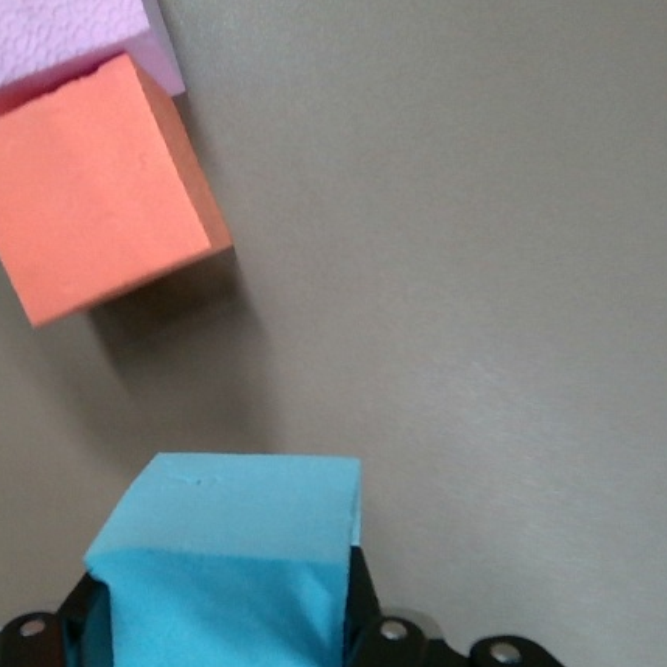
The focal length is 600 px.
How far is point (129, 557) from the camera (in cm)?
13.2
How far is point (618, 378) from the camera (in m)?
0.241
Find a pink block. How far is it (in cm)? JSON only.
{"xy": [11, 42], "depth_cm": 16.7}
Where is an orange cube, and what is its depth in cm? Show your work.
Pixel: (87, 188)
Opposite edges: (44, 96), (137, 284)
Size in the image = √((137 − 44)² + (284 − 96)²) = 210 px
True size ≈ 6.0 cm
Distance from the camera = focal length × true size ÷ size in the image = 600 × 6.0 ÷ 210 = 17.1 cm
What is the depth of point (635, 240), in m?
0.230
